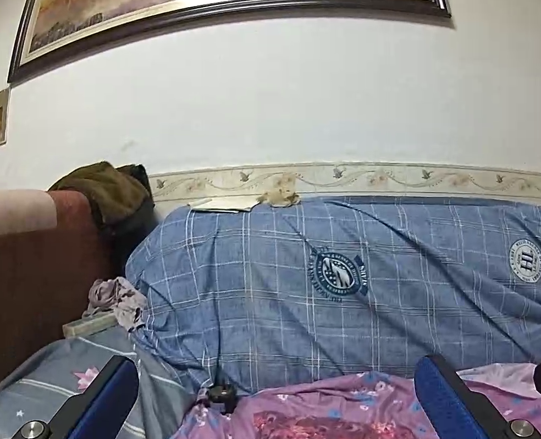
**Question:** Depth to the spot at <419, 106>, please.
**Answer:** About 1084 mm.

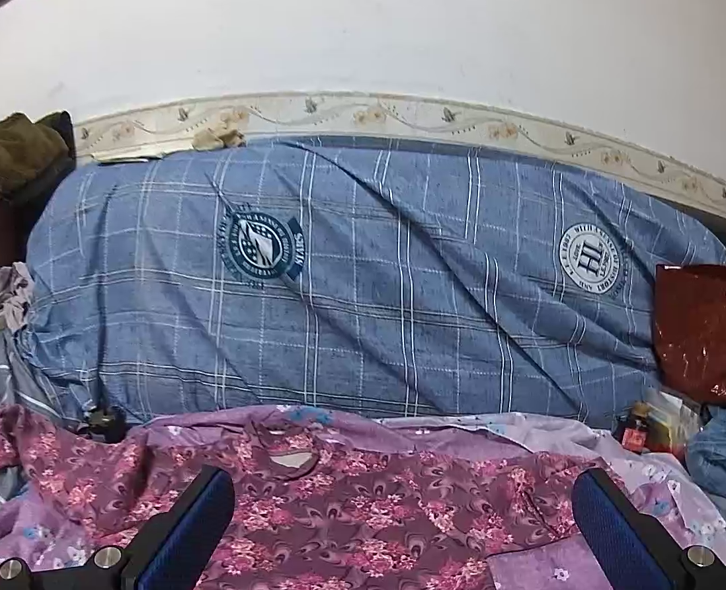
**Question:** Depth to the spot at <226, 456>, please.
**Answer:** About 523 mm.

